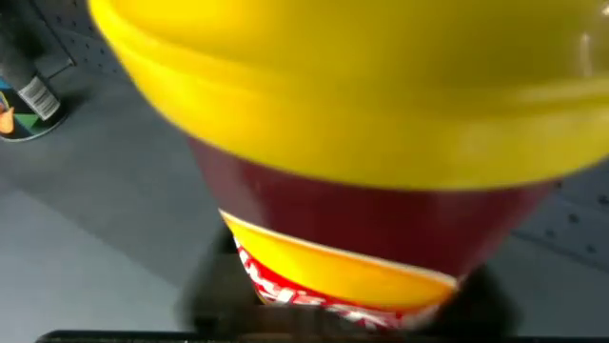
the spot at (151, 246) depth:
0.246 m
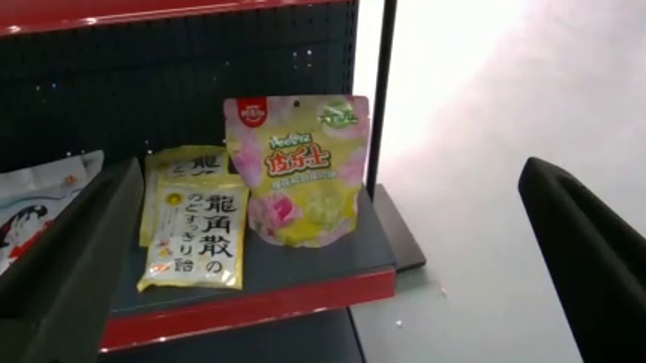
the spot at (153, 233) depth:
0.664 m
